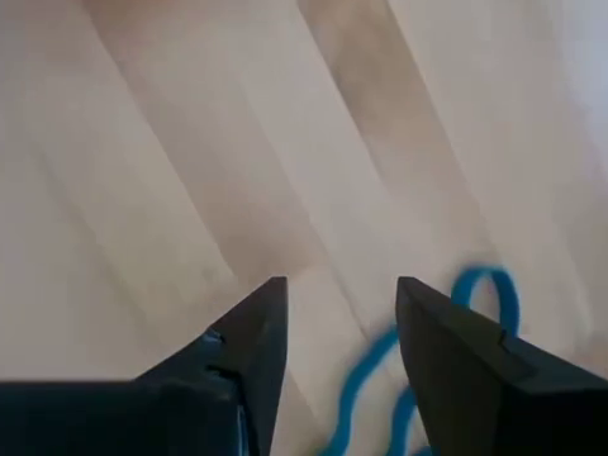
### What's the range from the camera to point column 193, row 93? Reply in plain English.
Relative to the camera, point column 193, row 93 sits at a depth of 20.0 cm.

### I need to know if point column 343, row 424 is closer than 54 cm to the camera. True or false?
True

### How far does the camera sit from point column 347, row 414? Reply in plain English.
Seen from the camera, point column 347, row 414 lies at a depth of 22.7 cm.

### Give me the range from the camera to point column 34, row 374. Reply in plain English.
Point column 34, row 374 sits 19.3 cm from the camera.

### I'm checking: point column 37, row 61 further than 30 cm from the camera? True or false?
False

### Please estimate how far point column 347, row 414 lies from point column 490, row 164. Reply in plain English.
The vector from point column 347, row 414 to point column 490, row 164 has a length of 16.5 cm.

